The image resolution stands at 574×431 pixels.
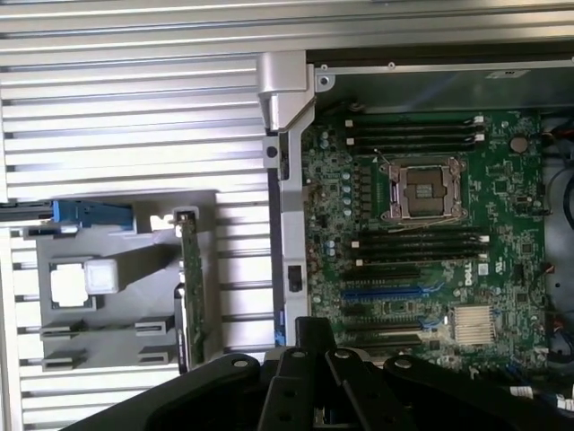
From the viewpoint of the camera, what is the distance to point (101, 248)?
423 millimetres

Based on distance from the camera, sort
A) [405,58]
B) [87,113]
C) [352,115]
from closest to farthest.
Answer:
[405,58] → [352,115] → [87,113]

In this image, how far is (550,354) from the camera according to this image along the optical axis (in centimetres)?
41.6

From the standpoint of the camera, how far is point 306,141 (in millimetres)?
406

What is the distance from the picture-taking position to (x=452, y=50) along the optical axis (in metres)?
0.26

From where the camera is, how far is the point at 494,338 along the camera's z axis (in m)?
0.41

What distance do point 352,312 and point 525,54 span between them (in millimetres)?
290

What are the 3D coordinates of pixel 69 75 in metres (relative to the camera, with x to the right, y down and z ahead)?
(-0.266, -0.175, 0.427)

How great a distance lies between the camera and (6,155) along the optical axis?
428 mm

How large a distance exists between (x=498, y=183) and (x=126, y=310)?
0.47 meters

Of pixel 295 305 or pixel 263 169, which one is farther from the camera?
pixel 263 169

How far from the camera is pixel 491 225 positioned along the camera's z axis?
1.353 ft

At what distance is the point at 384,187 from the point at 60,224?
1.065ft

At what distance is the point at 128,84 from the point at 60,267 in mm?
231

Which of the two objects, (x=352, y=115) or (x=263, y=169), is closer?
(x=352, y=115)

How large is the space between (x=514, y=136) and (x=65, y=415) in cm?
64.0

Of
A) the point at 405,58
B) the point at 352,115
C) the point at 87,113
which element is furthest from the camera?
the point at 87,113

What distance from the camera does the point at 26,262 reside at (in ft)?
1.41

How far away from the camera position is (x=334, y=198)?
0.41m

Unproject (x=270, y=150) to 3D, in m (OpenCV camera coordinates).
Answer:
(-0.013, -0.054, 0.279)

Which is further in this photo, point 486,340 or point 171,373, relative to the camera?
point 171,373

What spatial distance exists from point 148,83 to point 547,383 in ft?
1.90

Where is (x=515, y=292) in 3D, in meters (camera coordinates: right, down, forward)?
(0.269, 0.086, 0.415)
